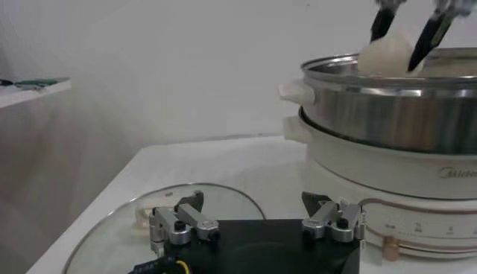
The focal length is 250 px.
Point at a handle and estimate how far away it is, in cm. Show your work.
Pixel: (295, 91)
Endpoints: (278, 92), (314, 92)
Span in the image = 314 - 278 = 36 px
True span ≈ 5.0 cm
Distance = focal length × true span / span in the image = 250 × 5.0 / 36 = 34.7 cm
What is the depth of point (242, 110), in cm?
67.3
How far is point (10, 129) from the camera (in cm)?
69.2
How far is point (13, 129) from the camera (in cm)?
69.3
